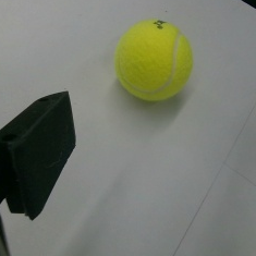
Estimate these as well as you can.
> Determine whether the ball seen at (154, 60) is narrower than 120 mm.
Yes
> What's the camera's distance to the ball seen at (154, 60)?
0.174 m
